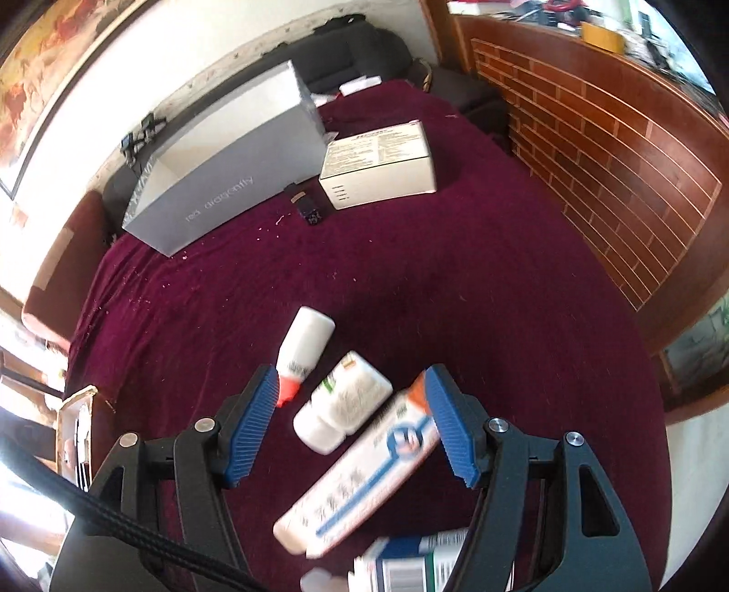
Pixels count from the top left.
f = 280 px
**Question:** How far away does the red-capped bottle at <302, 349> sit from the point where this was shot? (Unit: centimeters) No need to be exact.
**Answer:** Roughly 18 cm.

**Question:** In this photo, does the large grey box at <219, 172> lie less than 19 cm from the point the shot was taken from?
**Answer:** No.

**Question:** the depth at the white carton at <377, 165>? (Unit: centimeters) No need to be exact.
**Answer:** Roughly 22 cm.

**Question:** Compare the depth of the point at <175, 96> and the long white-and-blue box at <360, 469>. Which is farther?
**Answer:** The point at <175, 96>.

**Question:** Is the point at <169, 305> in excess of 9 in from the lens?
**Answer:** Yes.

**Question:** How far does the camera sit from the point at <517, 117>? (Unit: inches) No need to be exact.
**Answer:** Roughly 27 in.

